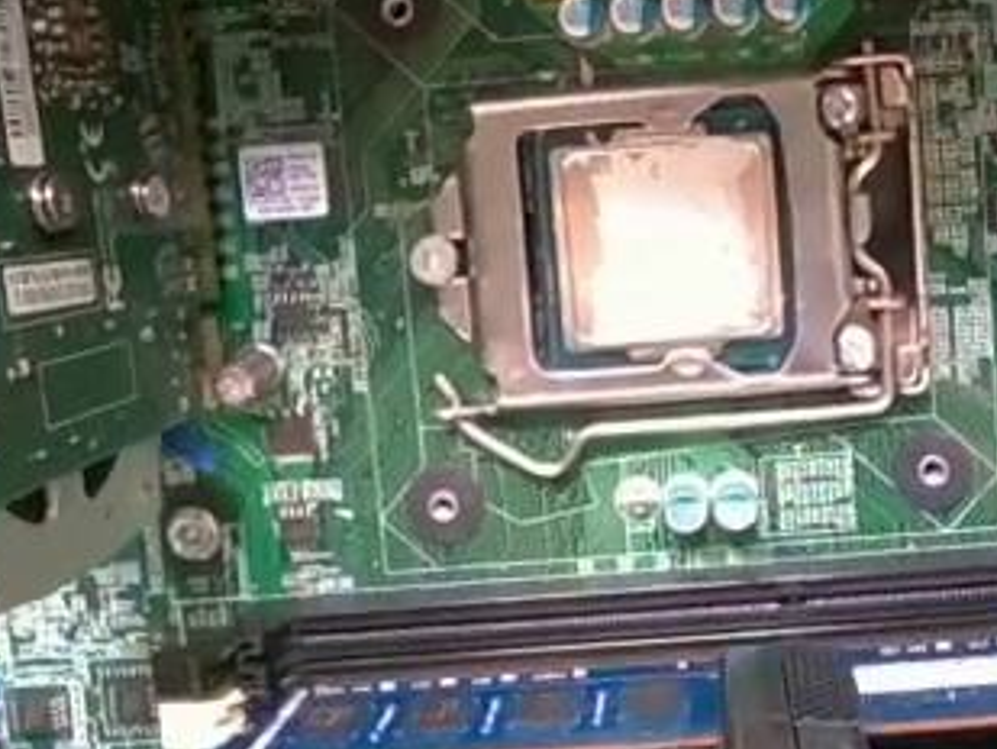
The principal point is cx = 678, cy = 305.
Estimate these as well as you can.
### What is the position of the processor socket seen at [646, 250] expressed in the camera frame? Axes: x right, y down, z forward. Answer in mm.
(-5, -8, 188)

